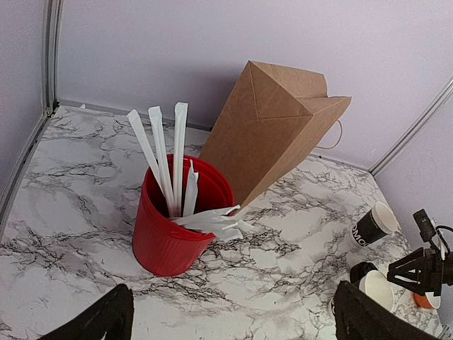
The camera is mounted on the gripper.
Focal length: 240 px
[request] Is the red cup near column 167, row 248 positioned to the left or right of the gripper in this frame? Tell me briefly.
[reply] My answer: left.
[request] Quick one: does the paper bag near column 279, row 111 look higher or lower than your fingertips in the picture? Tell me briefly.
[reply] In the picture, the paper bag near column 279, row 111 appears higher than the fingertips.
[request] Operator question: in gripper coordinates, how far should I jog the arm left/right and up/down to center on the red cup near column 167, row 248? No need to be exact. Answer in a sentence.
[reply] The gripper should go 7 centimeters left and 9 centimeters down.
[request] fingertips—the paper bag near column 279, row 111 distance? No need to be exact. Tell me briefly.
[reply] roughly 25 centimeters
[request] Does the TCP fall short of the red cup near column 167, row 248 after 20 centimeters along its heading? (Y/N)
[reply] N.
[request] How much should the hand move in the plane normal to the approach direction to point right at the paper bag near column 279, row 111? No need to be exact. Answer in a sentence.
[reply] Move 6 centimeters right and 4 centimeters up.
